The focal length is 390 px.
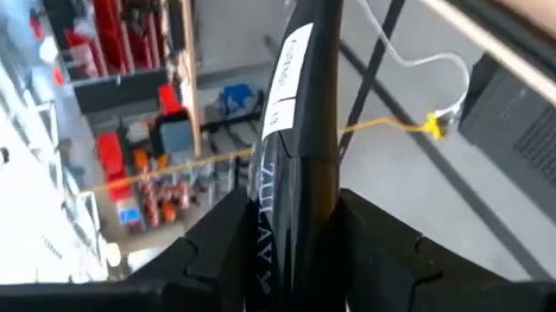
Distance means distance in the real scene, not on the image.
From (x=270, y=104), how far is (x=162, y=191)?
283.0 centimetres

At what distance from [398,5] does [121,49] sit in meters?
3.380

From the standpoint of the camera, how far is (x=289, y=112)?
0.098m

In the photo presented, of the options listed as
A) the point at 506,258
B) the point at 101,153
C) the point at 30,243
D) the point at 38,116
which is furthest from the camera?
the point at 38,116

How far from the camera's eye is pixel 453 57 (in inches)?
57.89

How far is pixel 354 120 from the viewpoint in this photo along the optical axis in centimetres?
214.9

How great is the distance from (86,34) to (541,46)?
447.7 centimetres

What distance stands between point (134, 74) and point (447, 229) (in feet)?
12.861

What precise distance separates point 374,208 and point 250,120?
2.758 metres

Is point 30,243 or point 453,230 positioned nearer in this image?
point 453,230

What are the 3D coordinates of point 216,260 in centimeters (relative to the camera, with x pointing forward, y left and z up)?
(6.7, 1.1, -1.8)

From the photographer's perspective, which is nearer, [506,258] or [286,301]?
[286,301]

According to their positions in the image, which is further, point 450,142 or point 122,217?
point 122,217

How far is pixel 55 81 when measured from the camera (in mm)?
4300

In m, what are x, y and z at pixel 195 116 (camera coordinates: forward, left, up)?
(2.189, 0.479, 0.227)

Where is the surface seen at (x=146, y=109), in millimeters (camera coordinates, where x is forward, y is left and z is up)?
(4874, 1706, 601)

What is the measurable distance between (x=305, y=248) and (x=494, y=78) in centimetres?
51.9

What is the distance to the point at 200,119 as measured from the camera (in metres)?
2.250

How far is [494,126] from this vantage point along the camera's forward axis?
0.528 m

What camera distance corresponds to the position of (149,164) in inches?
96.51

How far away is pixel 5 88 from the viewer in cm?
412.2

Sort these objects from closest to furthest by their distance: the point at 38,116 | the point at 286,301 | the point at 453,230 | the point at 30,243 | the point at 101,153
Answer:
the point at 286,301 < the point at 453,230 < the point at 101,153 < the point at 30,243 < the point at 38,116

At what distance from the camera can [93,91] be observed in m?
4.525
